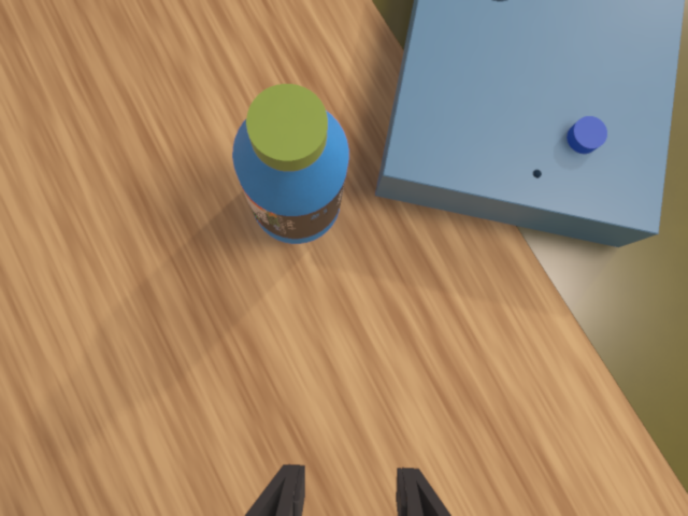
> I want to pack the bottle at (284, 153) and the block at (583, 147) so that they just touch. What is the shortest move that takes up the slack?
1.9 cm
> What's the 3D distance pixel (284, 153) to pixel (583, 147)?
16.2 cm
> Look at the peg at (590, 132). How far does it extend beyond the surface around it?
0.9 cm
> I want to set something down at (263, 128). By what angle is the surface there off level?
0°
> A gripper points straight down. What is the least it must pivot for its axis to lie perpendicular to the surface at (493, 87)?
0°
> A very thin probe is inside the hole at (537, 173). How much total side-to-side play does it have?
0.5 cm
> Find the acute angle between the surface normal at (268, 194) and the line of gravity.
62°
